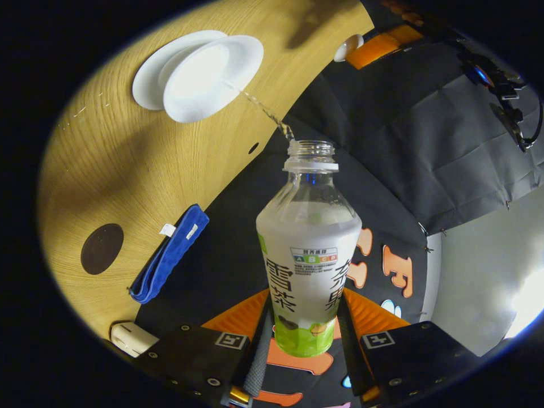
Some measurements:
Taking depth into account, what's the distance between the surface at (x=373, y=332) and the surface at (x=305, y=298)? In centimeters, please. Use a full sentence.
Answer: The vector from the surface at (x=373, y=332) to the surface at (x=305, y=298) has a length of 4.5 centimeters.
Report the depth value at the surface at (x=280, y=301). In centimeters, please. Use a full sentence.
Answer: Along the camera's viewing axis, the surface at (x=280, y=301) is 9.8 centimeters out.
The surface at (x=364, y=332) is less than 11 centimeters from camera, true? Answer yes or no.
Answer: yes
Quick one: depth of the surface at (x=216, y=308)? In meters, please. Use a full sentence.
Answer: The depth of the surface at (x=216, y=308) is 0.415 meters.
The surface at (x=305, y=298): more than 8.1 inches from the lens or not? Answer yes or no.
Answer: no
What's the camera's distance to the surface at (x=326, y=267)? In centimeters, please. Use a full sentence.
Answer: From where the picture was taken, the surface at (x=326, y=267) is about 8.0 centimeters away.
